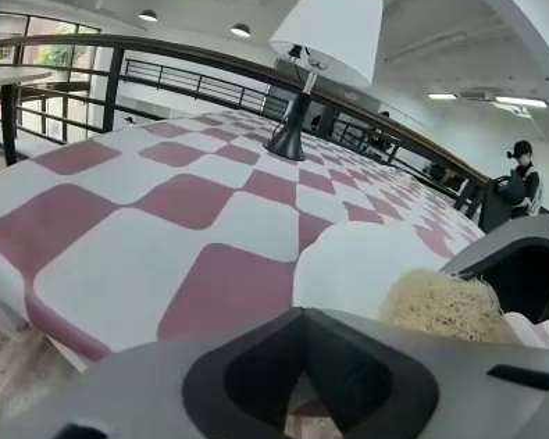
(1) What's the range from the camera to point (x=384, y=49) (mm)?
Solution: 4270 millimetres.
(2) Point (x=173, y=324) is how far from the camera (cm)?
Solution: 9.4 centimetres.
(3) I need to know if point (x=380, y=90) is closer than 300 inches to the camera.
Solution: Yes.
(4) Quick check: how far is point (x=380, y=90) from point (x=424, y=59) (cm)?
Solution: 164.5 centimetres.
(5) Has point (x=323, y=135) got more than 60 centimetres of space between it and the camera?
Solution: Yes.
